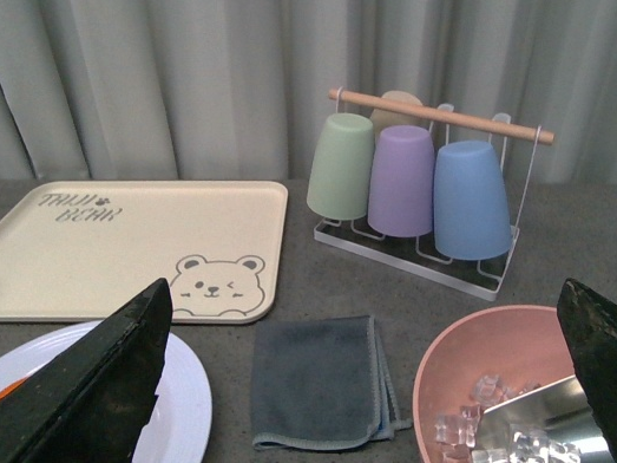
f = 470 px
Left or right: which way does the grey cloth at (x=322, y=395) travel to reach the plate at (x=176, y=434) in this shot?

left

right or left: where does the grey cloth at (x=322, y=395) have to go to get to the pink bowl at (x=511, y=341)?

right

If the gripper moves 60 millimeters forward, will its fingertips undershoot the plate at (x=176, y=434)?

yep

